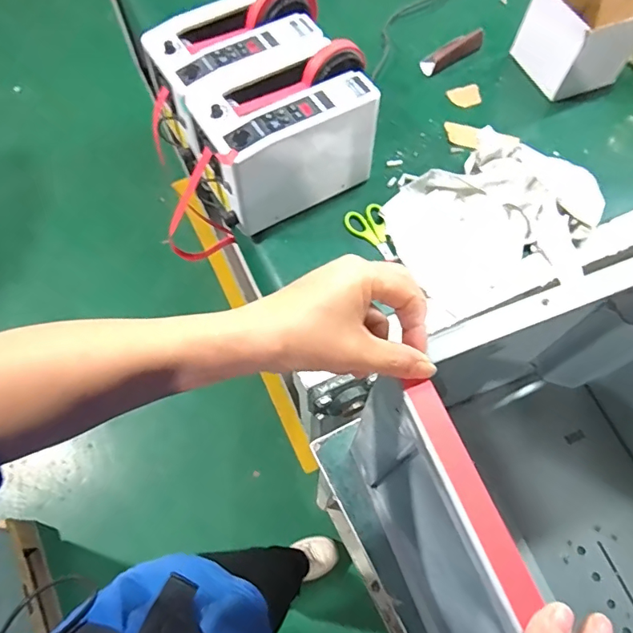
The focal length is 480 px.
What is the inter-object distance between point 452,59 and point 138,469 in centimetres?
118.9

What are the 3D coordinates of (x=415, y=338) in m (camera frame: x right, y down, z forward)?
(0.055, 0.013, 0.270)

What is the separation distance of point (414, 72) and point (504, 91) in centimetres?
15.1

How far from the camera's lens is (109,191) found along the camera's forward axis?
165.4cm

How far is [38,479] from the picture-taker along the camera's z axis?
1245 millimetres

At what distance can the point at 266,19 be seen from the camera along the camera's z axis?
0.67m

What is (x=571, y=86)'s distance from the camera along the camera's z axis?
2.559ft

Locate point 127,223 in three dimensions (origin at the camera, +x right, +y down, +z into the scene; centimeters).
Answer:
(-65.9, -32.3, 168.7)

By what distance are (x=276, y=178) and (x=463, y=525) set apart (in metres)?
0.50

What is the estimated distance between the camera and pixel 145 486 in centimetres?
126.5

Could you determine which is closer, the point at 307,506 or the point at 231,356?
the point at 231,356

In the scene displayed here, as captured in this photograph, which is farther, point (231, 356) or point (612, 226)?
point (612, 226)

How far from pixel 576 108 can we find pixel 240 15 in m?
0.54

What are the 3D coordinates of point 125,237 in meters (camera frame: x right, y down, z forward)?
(-0.674, -0.275, 1.700)

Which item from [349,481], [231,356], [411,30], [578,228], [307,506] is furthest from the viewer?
[307,506]

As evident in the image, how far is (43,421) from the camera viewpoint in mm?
247

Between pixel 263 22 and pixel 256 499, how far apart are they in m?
1.09

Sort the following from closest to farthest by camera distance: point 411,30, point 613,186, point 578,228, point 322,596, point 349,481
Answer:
point 349,481 < point 578,228 < point 613,186 < point 411,30 < point 322,596

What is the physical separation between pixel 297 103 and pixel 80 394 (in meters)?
0.47

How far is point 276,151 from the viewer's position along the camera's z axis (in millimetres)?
590

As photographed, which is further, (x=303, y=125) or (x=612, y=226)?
(x=612, y=226)

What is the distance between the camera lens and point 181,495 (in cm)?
127.4

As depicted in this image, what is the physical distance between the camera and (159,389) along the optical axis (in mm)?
260
